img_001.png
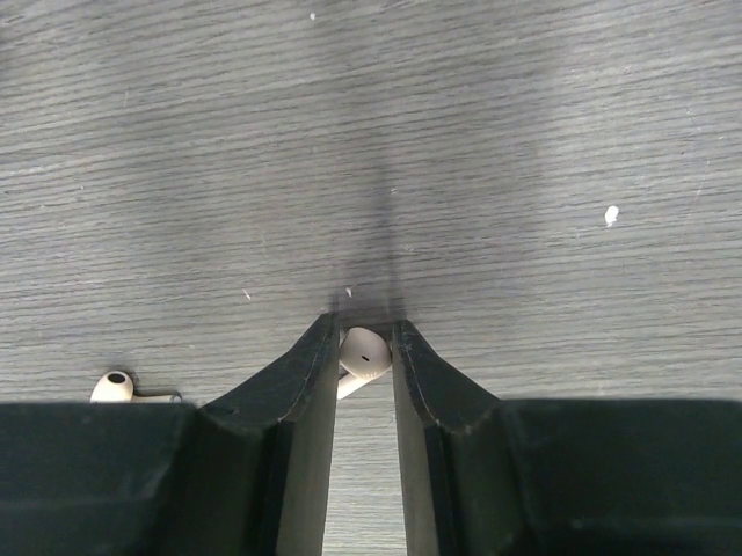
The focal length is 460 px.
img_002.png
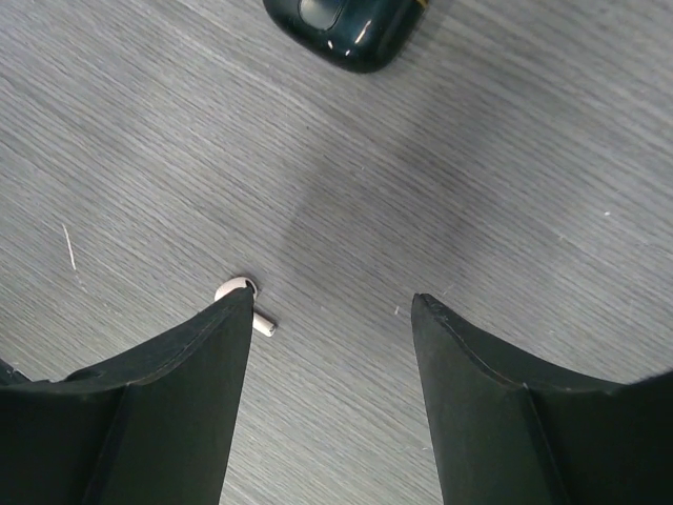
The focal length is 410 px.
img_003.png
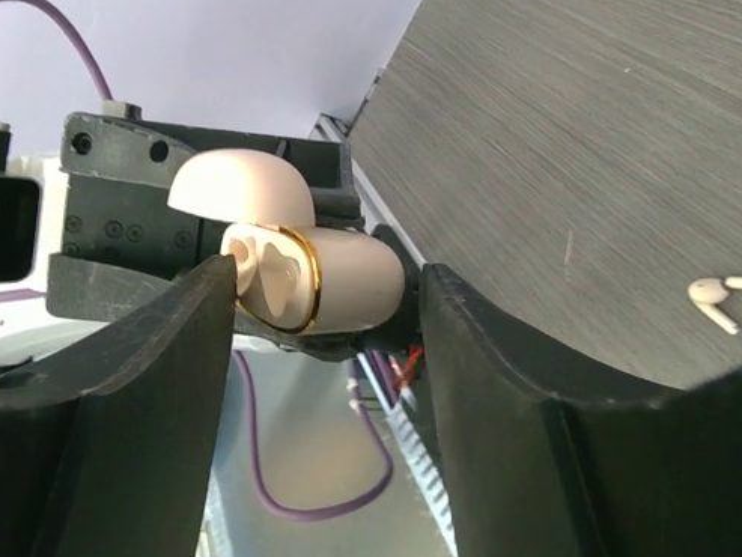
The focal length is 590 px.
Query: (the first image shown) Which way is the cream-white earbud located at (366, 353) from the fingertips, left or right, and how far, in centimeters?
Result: 0.1 to the right
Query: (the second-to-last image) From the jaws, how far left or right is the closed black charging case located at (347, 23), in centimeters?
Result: 0.5 to the right
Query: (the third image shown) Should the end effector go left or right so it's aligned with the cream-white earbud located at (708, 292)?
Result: right
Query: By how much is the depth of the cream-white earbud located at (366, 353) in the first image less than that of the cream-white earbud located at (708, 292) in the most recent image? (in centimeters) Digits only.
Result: 16.4
